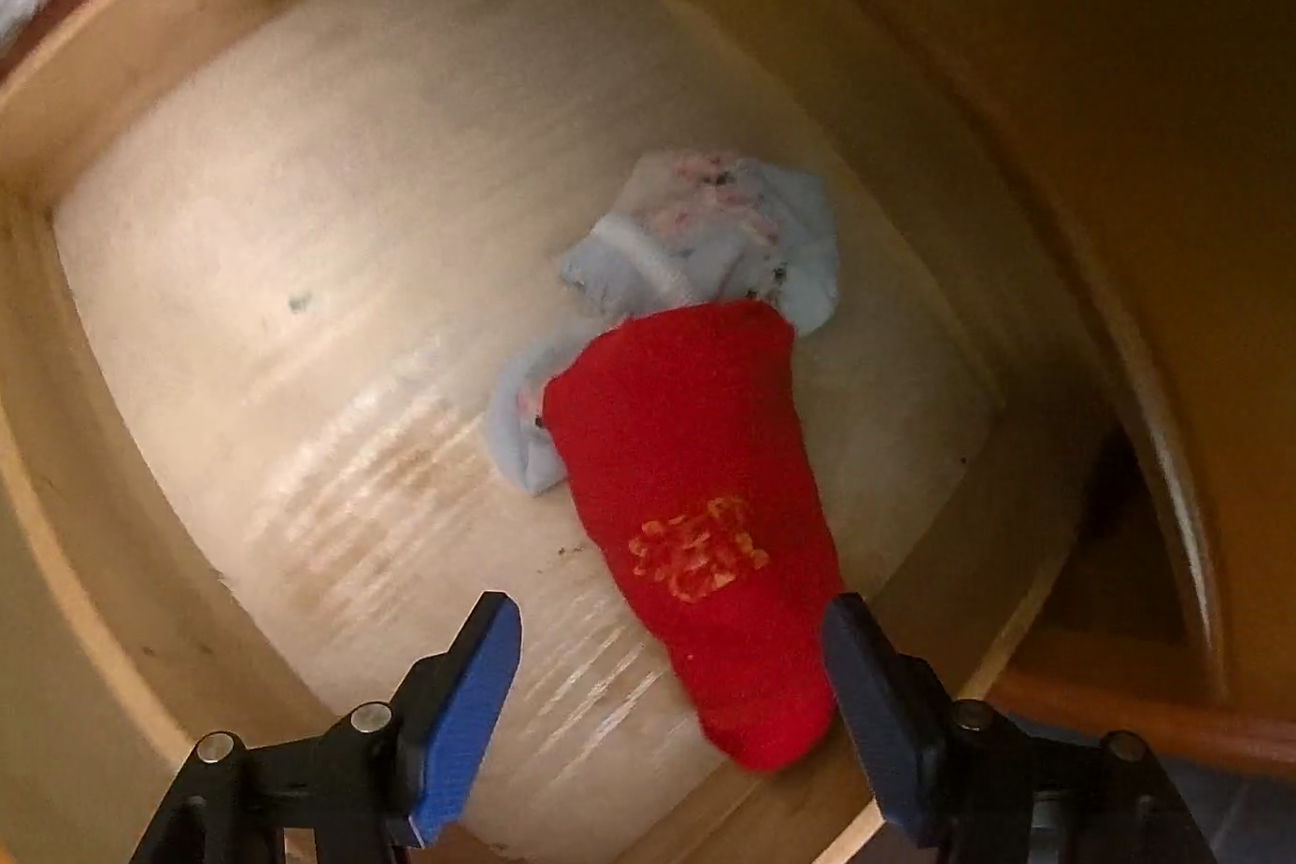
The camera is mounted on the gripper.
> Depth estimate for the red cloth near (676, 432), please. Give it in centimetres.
It's about 15.6 cm away.
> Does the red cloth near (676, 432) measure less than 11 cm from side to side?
yes
